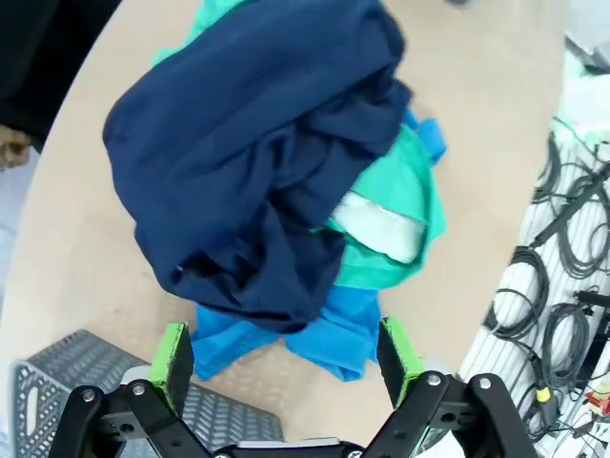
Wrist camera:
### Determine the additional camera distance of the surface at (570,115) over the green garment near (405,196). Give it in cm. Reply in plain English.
The surface at (570,115) is more remote from the camera than the green garment near (405,196) by 26.8 cm.

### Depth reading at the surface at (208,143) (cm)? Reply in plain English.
The camera is separated from the surface at (208,143) by 20.0 cm.

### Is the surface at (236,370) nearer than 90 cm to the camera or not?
yes

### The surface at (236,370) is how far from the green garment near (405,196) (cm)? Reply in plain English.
Between the green garment near (405,196) and the surface at (236,370), the distance is 26.7 cm.

